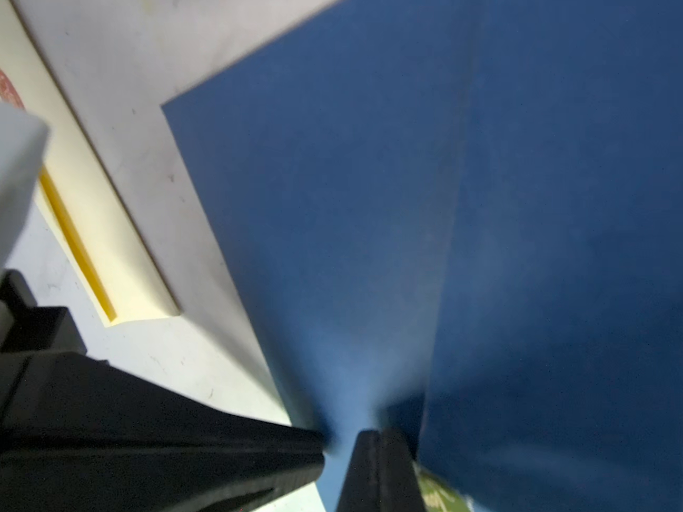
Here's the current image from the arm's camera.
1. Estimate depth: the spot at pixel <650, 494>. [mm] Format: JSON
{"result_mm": 59}
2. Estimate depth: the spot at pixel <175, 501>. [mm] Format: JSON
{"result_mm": 91}
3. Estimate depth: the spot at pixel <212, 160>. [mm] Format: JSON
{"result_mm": 101}
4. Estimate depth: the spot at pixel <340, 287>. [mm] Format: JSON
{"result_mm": 90}
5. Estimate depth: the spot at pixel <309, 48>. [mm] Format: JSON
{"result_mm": 66}
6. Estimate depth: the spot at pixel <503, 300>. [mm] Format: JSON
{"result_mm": 62}
